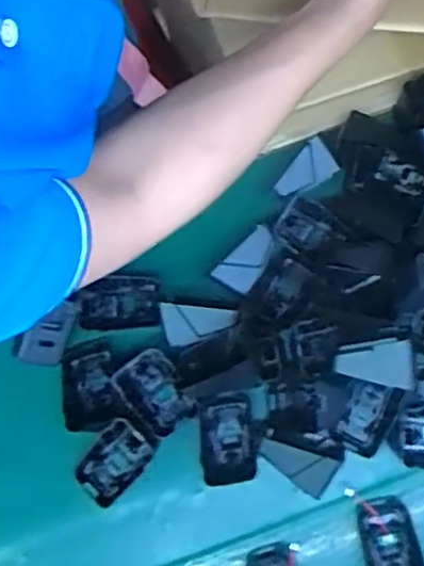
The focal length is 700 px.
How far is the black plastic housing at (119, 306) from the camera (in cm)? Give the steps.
Edge pixels: (79, 306), (160, 298)
True size ≈ 6.9 cm
Size in pixels = sqrt((160 - 79)^2 + (306 - 298)^2) = 81 px
Depth = focal length * true size / size in pixels = 700 * 6.9 / 81 = 59.6 cm
